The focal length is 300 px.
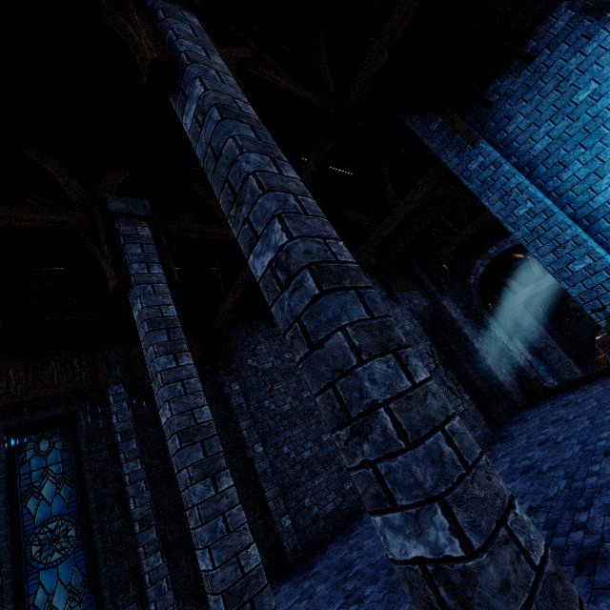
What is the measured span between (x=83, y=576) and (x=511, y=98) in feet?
43.2

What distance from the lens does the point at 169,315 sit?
4.50m

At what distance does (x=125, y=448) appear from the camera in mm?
7195

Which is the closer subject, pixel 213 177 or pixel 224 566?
pixel 213 177

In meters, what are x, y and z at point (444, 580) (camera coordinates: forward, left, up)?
(1.21, -0.55, -1.09)

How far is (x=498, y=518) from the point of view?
4.16 feet

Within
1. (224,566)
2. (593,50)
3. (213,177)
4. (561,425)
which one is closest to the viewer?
(213,177)

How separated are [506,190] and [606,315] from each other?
9.87 feet

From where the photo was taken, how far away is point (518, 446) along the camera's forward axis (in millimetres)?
7902

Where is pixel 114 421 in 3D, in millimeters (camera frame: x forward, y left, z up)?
(7395, 4610, -2831)

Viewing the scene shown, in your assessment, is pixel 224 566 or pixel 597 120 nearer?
pixel 224 566

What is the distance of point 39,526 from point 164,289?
5.85 metres

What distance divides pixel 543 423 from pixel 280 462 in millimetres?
7577

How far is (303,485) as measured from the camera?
29.2 feet

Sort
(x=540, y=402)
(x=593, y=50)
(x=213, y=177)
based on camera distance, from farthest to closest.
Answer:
1. (x=540, y=402)
2. (x=593, y=50)
3. (x=213, y=177)

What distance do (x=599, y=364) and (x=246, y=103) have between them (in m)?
24.8

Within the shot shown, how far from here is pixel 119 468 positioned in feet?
23.4

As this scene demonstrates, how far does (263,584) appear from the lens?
3.21 m

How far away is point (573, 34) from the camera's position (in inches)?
224

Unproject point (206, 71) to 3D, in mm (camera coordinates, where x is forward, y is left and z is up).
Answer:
(2582, 835, 1981)

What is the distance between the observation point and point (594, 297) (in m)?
5.57

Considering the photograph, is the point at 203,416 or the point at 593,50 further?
the point at 593,50

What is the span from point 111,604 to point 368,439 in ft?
25.5
